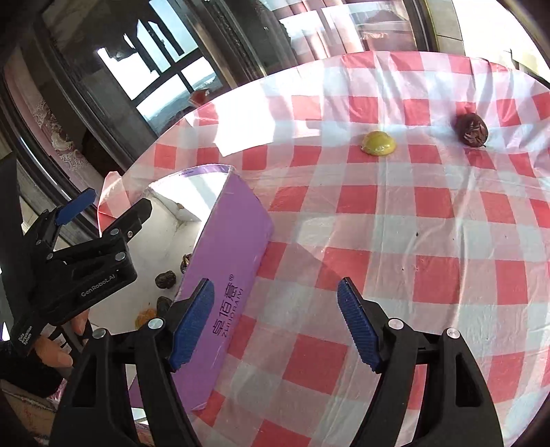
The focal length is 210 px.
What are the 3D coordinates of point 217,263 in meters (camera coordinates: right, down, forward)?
(-0.059, 0.036, 0.206)

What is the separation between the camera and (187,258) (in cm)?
32.4

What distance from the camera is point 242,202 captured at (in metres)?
0.245

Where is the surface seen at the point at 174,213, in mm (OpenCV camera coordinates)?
(-215, -32, 413)

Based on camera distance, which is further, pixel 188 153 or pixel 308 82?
pixel 188 153

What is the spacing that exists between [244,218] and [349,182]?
0.576 ft

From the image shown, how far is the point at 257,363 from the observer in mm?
206

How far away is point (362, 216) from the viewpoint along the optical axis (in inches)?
10.47

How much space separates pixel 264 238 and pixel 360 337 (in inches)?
8.63

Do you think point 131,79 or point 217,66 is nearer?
point 217,66

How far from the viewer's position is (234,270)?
0.760 feet

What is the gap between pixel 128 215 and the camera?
0.435ft

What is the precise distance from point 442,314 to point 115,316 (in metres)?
0.504

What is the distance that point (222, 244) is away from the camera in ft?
0.696

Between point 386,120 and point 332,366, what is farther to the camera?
point 386,120

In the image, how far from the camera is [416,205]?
0.780 feet

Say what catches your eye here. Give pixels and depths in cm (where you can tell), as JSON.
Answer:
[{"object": "red-and-white cloth", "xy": [395, 248], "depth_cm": 22.0}, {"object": "yellow-green fruit", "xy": [379, 143], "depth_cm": 30.4}, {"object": "dark fruit", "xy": [473, 130]}]

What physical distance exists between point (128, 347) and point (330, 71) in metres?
0.425
